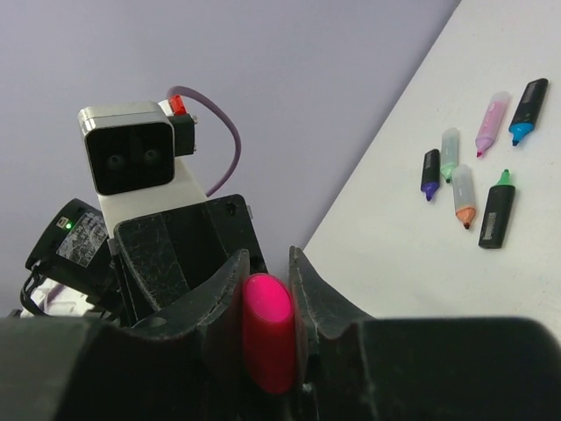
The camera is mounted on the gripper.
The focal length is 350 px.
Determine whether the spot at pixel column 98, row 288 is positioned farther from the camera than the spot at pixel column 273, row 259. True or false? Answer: False
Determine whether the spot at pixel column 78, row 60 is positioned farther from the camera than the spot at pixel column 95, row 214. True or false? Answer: True
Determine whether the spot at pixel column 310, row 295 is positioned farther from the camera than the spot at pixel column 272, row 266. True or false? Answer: False
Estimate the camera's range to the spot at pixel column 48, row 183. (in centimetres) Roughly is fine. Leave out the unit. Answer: 60
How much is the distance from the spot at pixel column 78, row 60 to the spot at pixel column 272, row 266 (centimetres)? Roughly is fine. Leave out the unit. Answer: 52
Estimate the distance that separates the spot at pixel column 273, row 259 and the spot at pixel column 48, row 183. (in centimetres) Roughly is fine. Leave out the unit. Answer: 44
